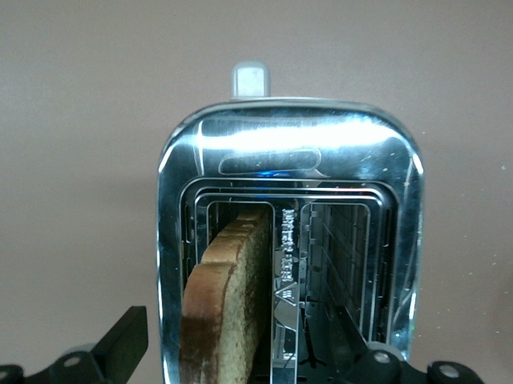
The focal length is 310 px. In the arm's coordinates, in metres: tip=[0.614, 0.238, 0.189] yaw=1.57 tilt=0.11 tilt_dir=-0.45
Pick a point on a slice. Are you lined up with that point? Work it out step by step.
Slice: pixel (225, 307)
Where the gripper would land: (239, 312)
Gap right in the picture ≈ -0.004 m
Gap up in the picture ≈ 0.013 m
Picture right, in the arm's axes = (cos(yaw), sin(yaw)) = (cos(1.57), sin(1.57)) = (0.001, 1.000)
Picture up, in the arm's axes = (-sin(yaw), cos(yaw)) = (-1.000, 0.001)
Move = gap right × picture right + gap up × picture up = -0.004 × (0.001, 1.000) + 0.013 × (-1.000, 0.001) = (-0.013, -0.004) m
New position = tip + move = (0.614, 0.238) + (-0.013, -0.004) = (0.601, 0.234) m
Length of the move = √((-0.013)² + (-0.004)²) = 0.014 m
Lined up (within 0.02 m)? 0.014 < 0.02, so yes
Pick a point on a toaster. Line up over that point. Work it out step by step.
Toaster: pixel (333, 167)
Where the gripper would land: (239, 312)
Gap right in the picture ≈ 0.051 m
Gap up in the picture ≈ 0.074 m
Picture right, in the arm's axes = (cos(yaw), sin(yaw)) = (cos(1.57), sin(1.57)) = (0.001, 1.000)
Picture up, in the arm's axes = (-sin(yaw), cos(yaw)) = (-1.000, 0.001)
Move = gap right × picture right + gap up × picture up = 0.051 × (0.001, 1.000) + 0.074 × (-1.000, 0.001) = (-0.074, 0.051) m
New position = tip + move = (0.614, 0.238) + (-0.074, 0.051) = (0.540, 0.289) m
Length of the move = √((-0.074)² + 0.051²) = 0.090 m
Lined up before the move (within 0.02 m)? 0.090 ≥ 0.02, so no
